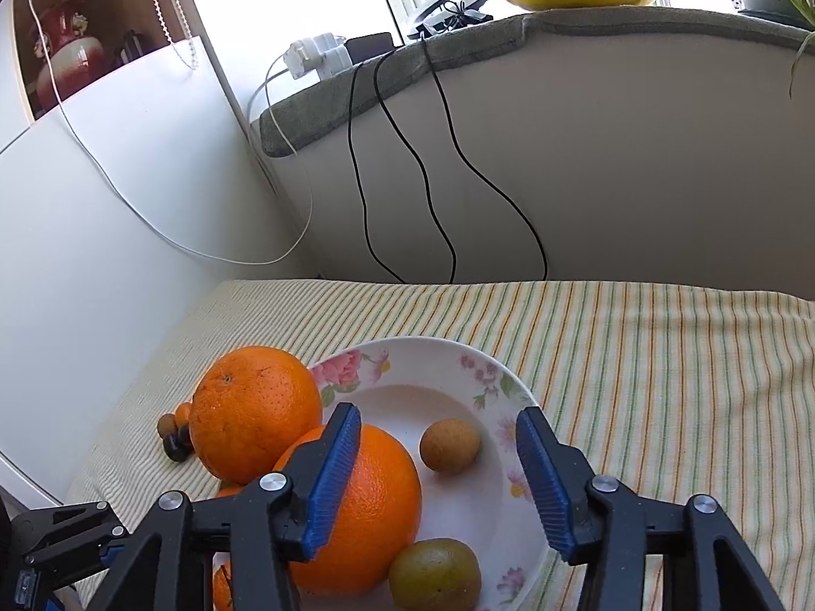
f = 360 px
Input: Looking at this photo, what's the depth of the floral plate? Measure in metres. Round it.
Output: It's about 0.20 metres away.
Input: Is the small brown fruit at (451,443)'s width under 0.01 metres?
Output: nope
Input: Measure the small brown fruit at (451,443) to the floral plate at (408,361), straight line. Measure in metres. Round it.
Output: Close to 0.06 metres.
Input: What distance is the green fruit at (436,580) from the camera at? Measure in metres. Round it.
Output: 0.09 metres from the camera.
